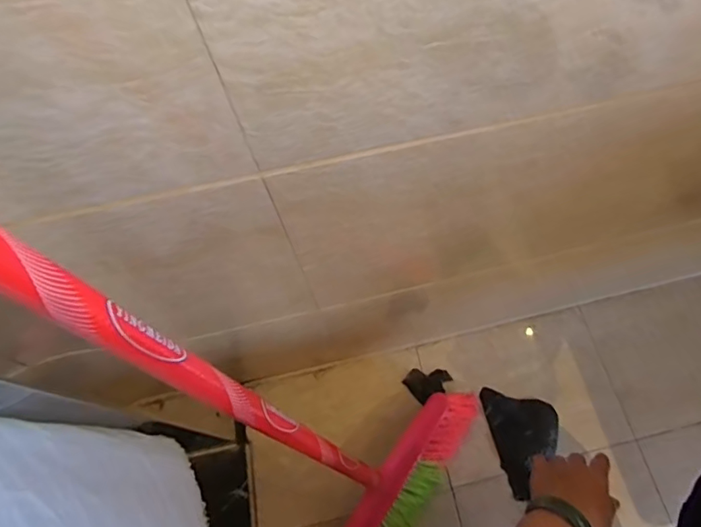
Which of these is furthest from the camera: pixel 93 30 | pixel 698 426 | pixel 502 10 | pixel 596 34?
pixel 698 426

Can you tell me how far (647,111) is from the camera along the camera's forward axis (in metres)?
0.359

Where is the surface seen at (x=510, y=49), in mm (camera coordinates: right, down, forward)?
(94, -125, 269)

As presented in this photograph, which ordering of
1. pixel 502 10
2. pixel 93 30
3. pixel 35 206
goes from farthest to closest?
pixel 35 206, pixel 502 10, pixel 93 30

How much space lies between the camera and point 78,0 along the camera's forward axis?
200 mm

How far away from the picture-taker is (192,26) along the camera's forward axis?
0.219 m

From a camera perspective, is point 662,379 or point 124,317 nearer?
point 124,317

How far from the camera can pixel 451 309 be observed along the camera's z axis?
2.746 ft

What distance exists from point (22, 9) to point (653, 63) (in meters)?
0.357

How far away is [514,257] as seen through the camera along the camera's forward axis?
0.845m

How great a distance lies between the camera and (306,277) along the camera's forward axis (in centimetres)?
50.4

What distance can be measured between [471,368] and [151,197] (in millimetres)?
618

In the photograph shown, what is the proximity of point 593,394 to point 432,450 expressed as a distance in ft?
0.930

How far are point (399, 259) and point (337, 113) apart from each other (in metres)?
0.558

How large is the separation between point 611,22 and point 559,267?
63.0 cm

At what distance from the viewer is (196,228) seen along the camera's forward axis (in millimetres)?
386

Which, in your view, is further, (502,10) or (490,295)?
(490,295)

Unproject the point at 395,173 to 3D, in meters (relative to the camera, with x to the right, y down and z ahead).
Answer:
(0.034, -0.069, 0.361)

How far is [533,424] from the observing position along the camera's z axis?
761 mm

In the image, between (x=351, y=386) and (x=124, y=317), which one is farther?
(x=351, y=386)

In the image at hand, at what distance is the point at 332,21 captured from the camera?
9.01 inches

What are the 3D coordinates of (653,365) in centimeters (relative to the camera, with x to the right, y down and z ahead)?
(49.5, 16.4, 79.1)

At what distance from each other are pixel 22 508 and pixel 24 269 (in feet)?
0.542
